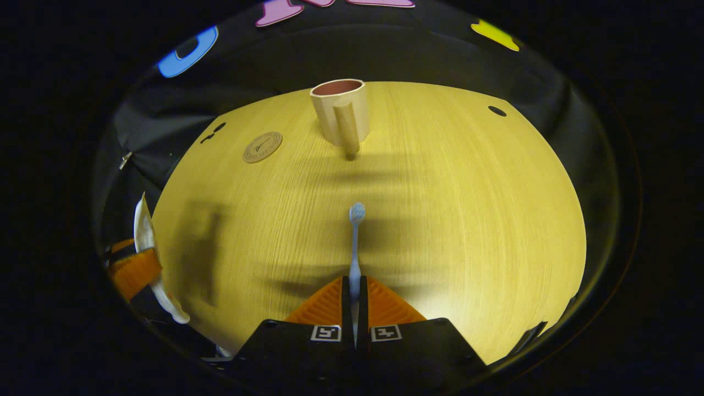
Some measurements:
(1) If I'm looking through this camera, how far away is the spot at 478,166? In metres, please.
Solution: 0.210m
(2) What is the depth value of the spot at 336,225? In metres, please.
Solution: 0.199m
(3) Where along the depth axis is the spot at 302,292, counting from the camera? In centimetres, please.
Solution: 16.4cm
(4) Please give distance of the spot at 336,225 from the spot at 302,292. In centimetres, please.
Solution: 9.5cm
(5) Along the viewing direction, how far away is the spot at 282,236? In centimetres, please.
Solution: 20.1cm
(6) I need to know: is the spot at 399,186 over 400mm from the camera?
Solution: no
